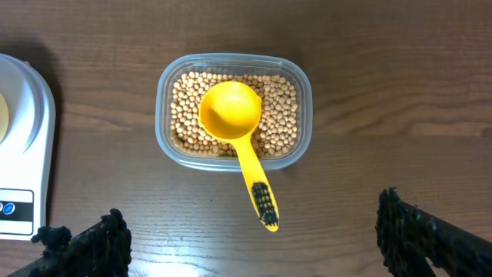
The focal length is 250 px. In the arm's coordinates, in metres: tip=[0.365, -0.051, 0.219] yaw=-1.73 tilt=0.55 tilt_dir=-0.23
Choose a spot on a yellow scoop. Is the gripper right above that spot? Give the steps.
Yellow scoop: pixel (229, 116)
Spot straight below the gripper: (236, 185)
Offset right in the picture: about -0.009 m
Offset up in the picture: about 0.077 m
Picture right, in the arm's axes = (cos(yaw), sin(yaw)) = (cos(-1.73), sin(-1.73)) = (-0.159, -0.987)
Picture up, in the arm's axes = (-sin(yaw), cos(yaw)) = (0.987, -0.159)
Move = offset right * picture right + offset up * picture up = -0.009 * (-0.159, -0.987) + 0.077 * (0.987, -0.159) = (0.077, -0.003) m
New position = tip + move = (0.365, -0.051) + (0.077, -0.003) = (0.442, -0.054) m
Distance to move = sqrt(0.077^2 + (-0.003)^2) = 0.077 m
Lined up (within 0.02 m)? 0.077 >= 0.02, so no
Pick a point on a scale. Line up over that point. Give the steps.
Scale: pixel (26, 142)
Spot straight below the gripper: (236, 185)
Offset right in the picture: about -0.245 m
Offset up in the picture: about 0.050 m
Picture right, in the arm's axes = (cos(yaw), sin(yaw)) = (cos(-1.73), sin(-1.73)) = (-0.159, -0.987)
Picture up, in the arm's axes = (-sin(yaw), cos(yaw)) = (0.987, -0.159)
Move = offset right * picture right + offset up * picture up = -0.245 * (-0.159, -0.987) + 0.050 * (0.987, -0.159) = (0.088, 0.234) m
New position = tip + move = (0.365, -0.051) + (0.088, 0.234) = (0.453, 0.183) m
Distance to move = sqrt(0.088^2 + 0.234^2) = 0.250 m
Lined up to begin with (within 0.02 m)? 0.250 >= 0.02, so no
